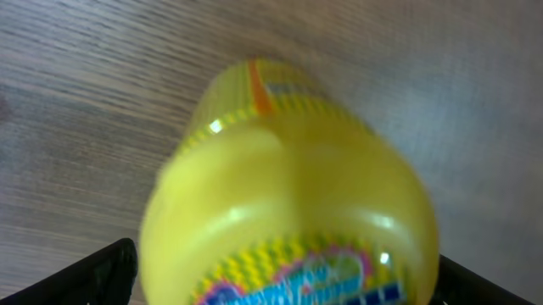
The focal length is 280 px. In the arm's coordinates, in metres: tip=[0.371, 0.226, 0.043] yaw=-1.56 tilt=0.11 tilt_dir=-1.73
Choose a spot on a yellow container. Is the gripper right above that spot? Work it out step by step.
Yellow container: at (289, 221)
Where the gripper would land: (258, 175)
Gap right in the picture ≈ 0.003 m
Gap up in the picture ≈ 0.029 m, after correcting for the viewing angle (in raw pixels, the point is below the landing spot)
Picture right, in the arm's axes = (cos(yaw), sin(yaw)) = (cos(-1.56), sin(-1.56)) = (0.011, -1.000)
Picture up, in the arm's axes = (-sin(yaw), cos(yaw)) = (1.000, 0.011)
Move = gap right × picture right + gap up × picture up = 0.003 × (0.011, -1.000) + 0.029 × (1.000, 0.011) = (0.029, -0.003) m
Target = tip + move = (0.371, 0.226) + (0.029, -0.003) = (0.400, 0.223) m
Distance to move = √(0.029² + (-0.003)²) = 0.029 m
Lined up (within 0.02 m)? 0.029 ≥ 0.02, so no
